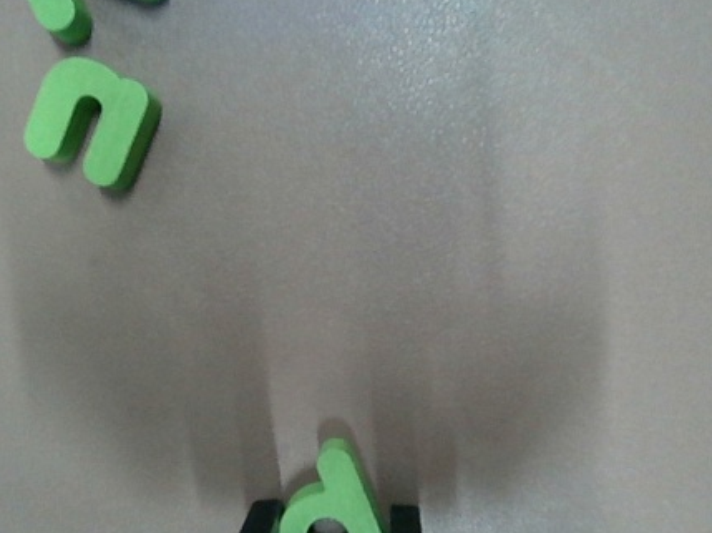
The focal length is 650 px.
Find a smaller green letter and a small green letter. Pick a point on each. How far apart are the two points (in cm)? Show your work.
Smaller green letter: at (342, 497), depth: about 15.0 cm
Small green letter: at (80, 87), depth: about 13.9 cm
Offset across the image: about 10.8 cm
Depth offset = 15.0 - 13.9 = 1.1 cm
Distance = sqrt(offset across the image^2 + depth offset^2) = sqrt(10.8^2 + 1.1^2) = 10.9 cm
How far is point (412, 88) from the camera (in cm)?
14.5
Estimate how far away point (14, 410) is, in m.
0.16
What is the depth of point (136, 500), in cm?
16.0
